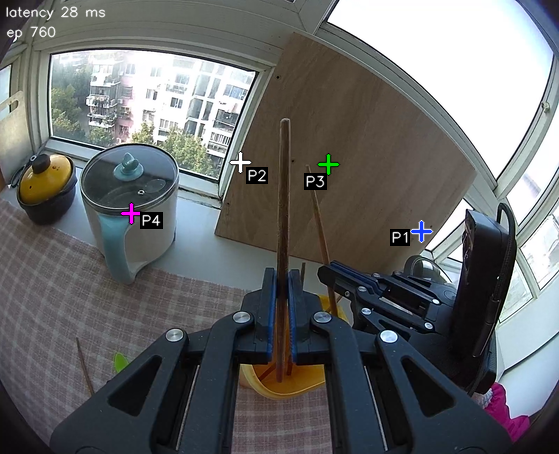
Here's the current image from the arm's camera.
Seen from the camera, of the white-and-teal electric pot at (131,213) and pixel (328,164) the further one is pixel (328,164).
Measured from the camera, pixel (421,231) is 0.480 metres away.
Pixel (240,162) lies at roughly 0.358 metres from the camera.
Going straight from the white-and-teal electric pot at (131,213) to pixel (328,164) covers 0.322 metres.
